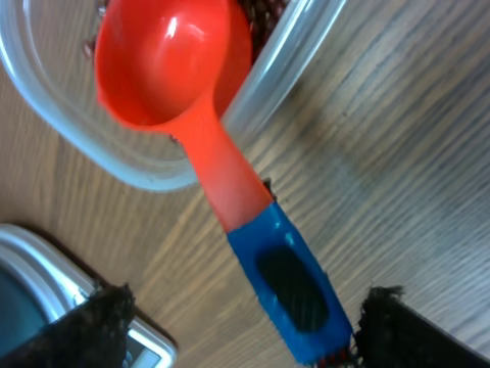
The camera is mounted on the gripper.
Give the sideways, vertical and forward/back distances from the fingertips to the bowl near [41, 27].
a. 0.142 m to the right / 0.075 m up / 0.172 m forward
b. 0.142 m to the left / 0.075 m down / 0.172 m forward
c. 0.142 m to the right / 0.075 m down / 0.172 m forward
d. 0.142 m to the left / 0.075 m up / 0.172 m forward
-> d. 0.142 m to the left / 0.075 m up / 0.172 m forward
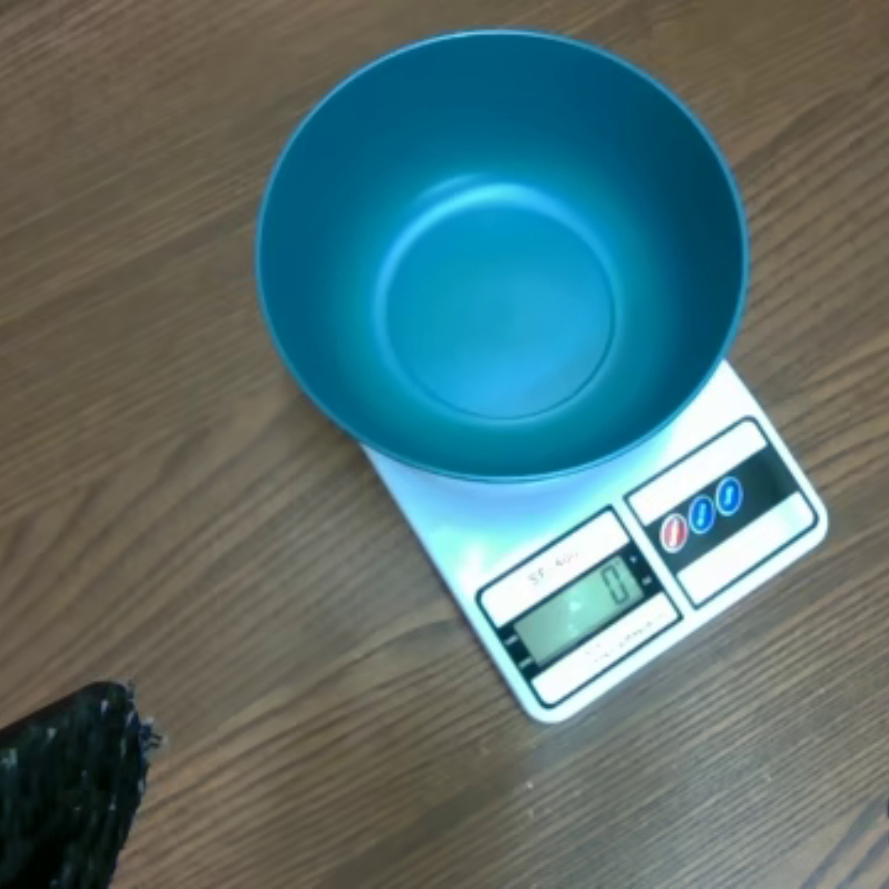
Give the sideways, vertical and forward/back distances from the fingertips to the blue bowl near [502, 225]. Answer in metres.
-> 0.015 m to the left / 0.006 m up / 0.279 m forward.
